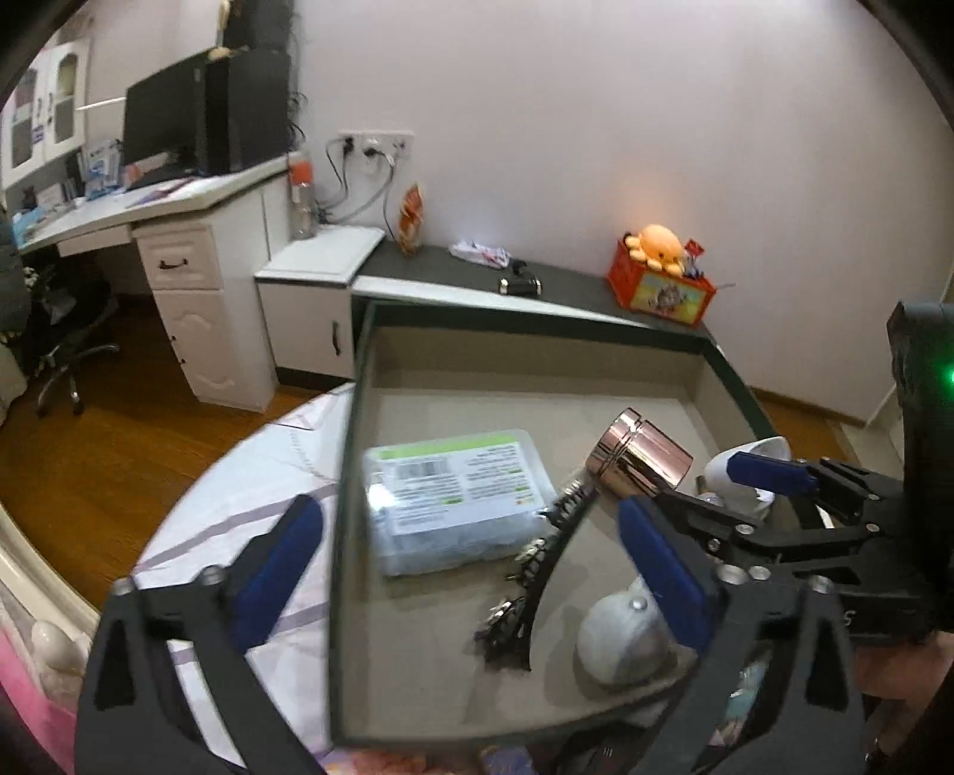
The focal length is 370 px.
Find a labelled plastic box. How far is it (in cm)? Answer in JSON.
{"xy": [448, 495], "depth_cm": 16.3}
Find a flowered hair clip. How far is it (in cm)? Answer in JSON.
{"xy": [537, 573], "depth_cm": 14.2}
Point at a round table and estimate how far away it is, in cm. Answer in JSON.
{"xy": [251, 477], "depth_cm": 18.7}
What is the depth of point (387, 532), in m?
0.147
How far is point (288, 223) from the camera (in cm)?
100.5
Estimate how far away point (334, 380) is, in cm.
115.9
